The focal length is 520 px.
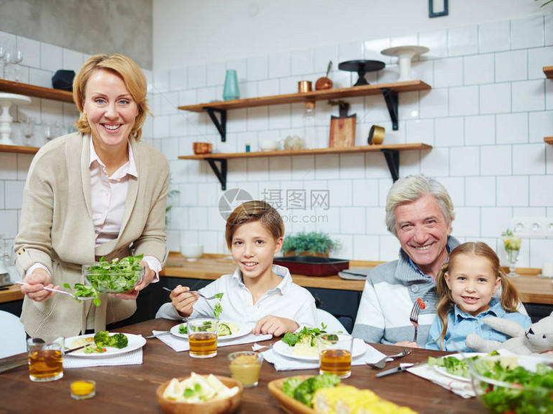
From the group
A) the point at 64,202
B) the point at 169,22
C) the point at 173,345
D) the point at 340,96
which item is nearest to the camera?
the point at 173,345

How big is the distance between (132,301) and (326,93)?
176cm

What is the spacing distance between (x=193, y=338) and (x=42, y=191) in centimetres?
81

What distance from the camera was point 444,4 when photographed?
3.04 meters

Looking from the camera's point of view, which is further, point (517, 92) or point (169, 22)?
point (169, 22)

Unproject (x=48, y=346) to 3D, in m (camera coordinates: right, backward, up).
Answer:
(-0.51, -1.18, -0.32)

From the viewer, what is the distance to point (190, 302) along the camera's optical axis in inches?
69.8

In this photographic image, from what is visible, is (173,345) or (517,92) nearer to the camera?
(173,345)

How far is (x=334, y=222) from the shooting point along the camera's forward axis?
3406mm

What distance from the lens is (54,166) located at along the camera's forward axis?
181cm

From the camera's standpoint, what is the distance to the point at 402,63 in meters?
3.03

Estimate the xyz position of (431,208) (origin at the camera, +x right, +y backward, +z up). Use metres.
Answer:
(0.57, -1.94, -0.01)

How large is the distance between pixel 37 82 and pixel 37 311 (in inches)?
75.5

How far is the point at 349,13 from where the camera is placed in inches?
131

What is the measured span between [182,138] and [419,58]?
185 cm

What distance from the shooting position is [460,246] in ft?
5.80

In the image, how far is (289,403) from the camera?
3.20 ft

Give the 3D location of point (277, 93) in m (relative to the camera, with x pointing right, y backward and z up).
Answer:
(0.01, -3.58, 0.78)

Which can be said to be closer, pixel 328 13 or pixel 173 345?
pixel 173 345

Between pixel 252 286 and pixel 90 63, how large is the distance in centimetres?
98

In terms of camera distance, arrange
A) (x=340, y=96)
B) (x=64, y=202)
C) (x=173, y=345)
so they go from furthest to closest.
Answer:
1. (x=340, y=96)
2. (x=64, y=202)
3. (x=173, y=345)

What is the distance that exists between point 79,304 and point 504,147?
7.67 feet

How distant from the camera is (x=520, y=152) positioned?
2.89 metres
